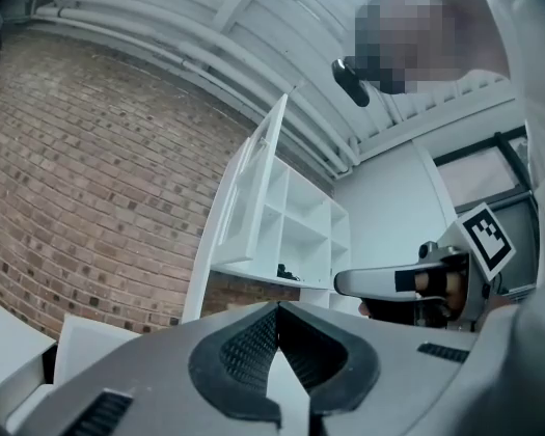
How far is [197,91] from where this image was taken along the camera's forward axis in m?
1.024

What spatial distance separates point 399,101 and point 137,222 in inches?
93.60

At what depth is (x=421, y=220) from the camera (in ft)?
3.249

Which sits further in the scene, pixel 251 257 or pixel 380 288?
pixel 251 257

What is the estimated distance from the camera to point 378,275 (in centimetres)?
11.9

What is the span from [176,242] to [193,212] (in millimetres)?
185

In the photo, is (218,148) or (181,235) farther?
(218,148)

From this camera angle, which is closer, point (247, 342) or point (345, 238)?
point (247, 342)

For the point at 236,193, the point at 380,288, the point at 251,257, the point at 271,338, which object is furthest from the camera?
the point at 236,193

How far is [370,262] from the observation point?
120.5 cm

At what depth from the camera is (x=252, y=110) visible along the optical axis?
128.0 centimetres

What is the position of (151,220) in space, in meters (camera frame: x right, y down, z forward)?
(-0.587, 0.007, 0.655)

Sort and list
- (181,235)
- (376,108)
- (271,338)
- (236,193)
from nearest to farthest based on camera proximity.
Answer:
(271,338), (236,193), (181,235), (376,108)

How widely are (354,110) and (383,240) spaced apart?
1380 millimetres

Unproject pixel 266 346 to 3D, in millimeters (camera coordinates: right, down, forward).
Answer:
(-5, 82, 83)

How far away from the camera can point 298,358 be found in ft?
0.251

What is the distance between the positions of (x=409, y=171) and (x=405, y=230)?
625 mm

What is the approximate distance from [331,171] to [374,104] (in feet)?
2.913

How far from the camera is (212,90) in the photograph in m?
1.110

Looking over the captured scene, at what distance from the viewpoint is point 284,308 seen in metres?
0.092

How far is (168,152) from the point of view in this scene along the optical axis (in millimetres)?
788

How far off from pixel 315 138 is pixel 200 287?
1.460 meters

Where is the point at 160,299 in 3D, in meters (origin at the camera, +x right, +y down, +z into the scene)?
(-0.519, 0.368, 0.582)
